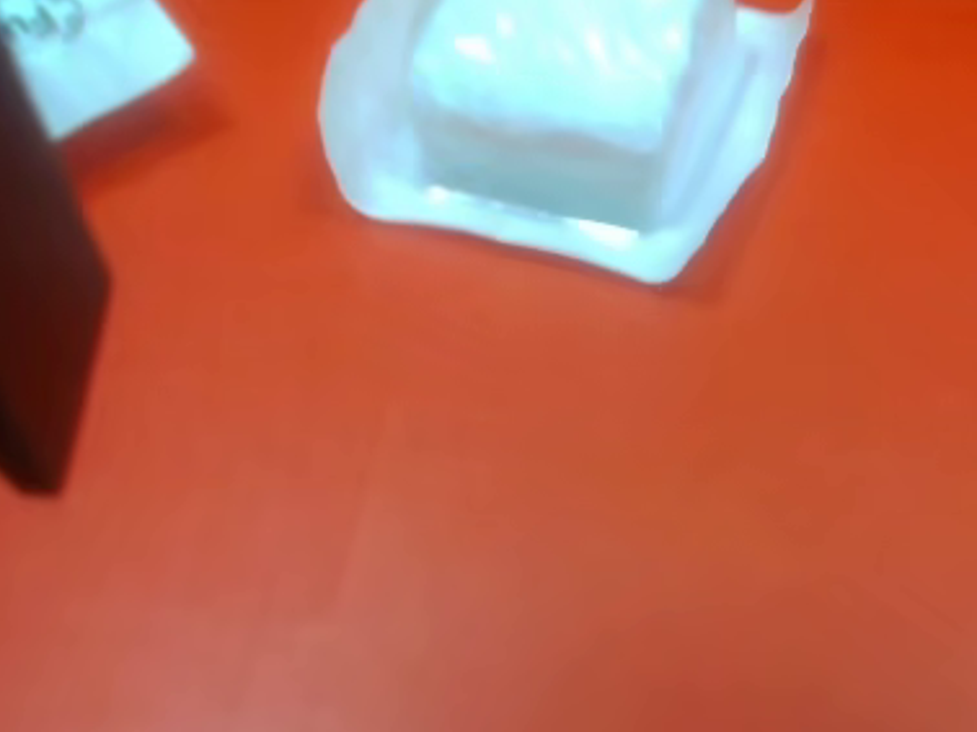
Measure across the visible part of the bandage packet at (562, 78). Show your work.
Actual size ≈ 7.8 cm
Edges: (348, 29), (774, 128)
Apparent size = sqrt((774 - 348)^2 + (128 - 29)^2) = 437 px
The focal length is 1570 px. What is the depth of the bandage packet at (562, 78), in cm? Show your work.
Distance = focal length * actual size / apparent size = 1570 * 7.8 / 437 = 28.0 cm
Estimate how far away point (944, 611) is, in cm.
23.8
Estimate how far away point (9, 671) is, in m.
0.236
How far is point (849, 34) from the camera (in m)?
0.306
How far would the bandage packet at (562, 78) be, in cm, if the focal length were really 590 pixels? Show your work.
Distance = focal length * actual size / apparent size = 590 * 7.8 / 437 = 10.5 cm
